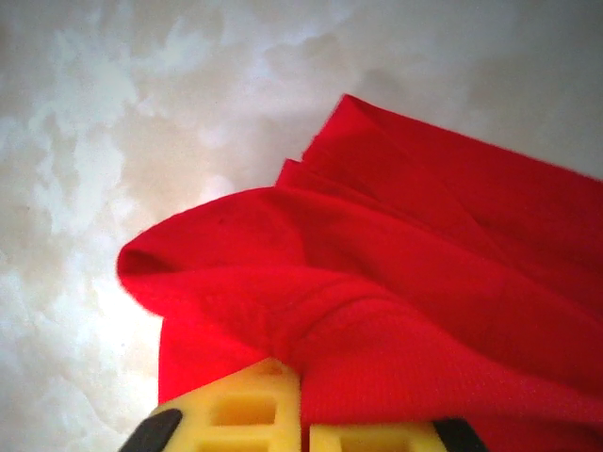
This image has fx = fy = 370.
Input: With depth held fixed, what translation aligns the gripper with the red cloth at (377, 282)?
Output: 2.0 cm to the right and 1.7 cm up
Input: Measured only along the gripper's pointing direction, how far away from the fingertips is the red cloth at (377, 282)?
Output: 1.4 cm
